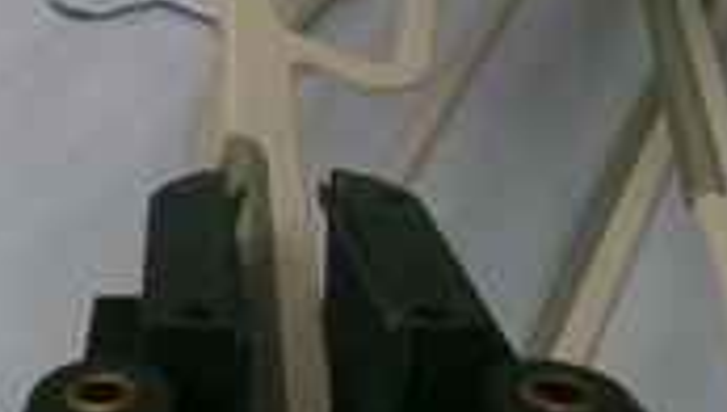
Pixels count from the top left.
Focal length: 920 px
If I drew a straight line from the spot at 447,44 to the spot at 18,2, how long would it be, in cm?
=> Estimated: 14.3 cm.
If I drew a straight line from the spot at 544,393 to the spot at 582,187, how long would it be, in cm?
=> Estimated: 16.3 cm.
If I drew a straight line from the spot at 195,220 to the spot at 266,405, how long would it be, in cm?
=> Estimated: 2.0 cm.
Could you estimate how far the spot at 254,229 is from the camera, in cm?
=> It's about 10.1 cm away.
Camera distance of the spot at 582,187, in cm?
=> Looks like 23.3 cm.
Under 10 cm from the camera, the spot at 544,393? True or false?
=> True
